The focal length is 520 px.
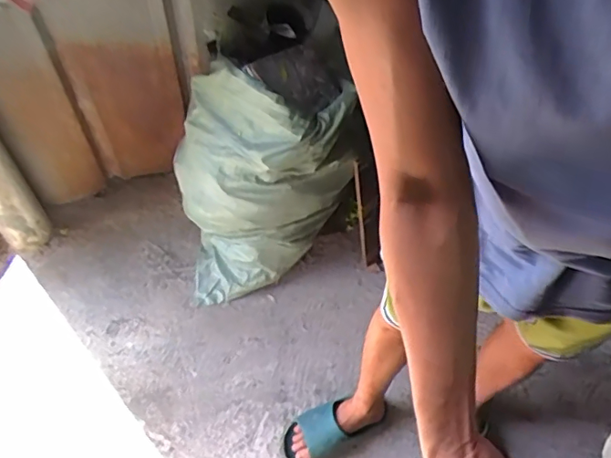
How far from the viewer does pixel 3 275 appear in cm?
134.0

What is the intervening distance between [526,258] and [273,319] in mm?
919

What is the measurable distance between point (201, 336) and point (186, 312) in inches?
3.34

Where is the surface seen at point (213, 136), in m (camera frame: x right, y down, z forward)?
(-0.204, -0.206, 1.154)

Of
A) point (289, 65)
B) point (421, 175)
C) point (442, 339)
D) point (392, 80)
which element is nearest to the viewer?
point (392, 80)

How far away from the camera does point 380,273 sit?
1.479 m

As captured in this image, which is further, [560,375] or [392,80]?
[560,375]

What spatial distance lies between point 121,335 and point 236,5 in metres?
0.850

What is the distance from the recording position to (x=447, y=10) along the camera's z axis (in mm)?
259

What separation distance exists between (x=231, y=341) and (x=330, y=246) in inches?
16.21

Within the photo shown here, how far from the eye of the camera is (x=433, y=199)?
0.398 m

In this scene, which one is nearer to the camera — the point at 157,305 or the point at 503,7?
the point at 503,7

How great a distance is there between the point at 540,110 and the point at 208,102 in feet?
2.967

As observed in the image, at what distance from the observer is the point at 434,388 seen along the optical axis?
0.429 meters

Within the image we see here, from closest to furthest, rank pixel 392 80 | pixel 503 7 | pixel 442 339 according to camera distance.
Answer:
pixel 503 7 < pixel 392 80 < pixel 442 339

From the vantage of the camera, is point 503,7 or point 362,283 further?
point 362,283

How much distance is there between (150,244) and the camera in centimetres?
145.8

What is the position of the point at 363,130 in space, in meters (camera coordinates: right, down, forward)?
(0.131, -0.224, 1.172)

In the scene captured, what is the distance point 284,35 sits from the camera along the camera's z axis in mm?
1116

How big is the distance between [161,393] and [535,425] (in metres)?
0.909

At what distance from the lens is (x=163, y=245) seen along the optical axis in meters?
1.454

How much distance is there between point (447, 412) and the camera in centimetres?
43.3

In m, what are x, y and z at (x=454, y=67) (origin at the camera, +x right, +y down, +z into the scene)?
(0.083, -0.090, 0.288)
